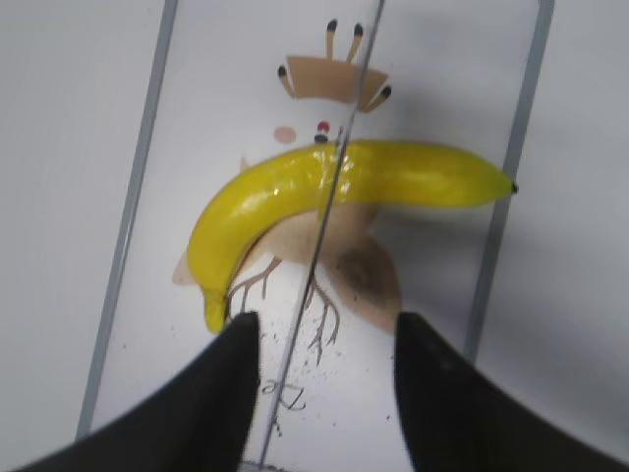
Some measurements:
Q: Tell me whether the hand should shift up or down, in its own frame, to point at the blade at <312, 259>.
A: down
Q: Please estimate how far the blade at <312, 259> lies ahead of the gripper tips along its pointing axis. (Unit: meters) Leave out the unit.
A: 0.159
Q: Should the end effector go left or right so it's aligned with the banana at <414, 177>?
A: right
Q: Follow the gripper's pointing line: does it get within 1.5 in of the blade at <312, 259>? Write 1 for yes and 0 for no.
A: 0
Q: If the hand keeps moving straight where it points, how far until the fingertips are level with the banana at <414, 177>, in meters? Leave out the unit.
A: 0.140
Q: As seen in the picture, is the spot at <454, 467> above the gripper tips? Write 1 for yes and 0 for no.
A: 0
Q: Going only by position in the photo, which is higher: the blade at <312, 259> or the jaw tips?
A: the blade at <312, 259>
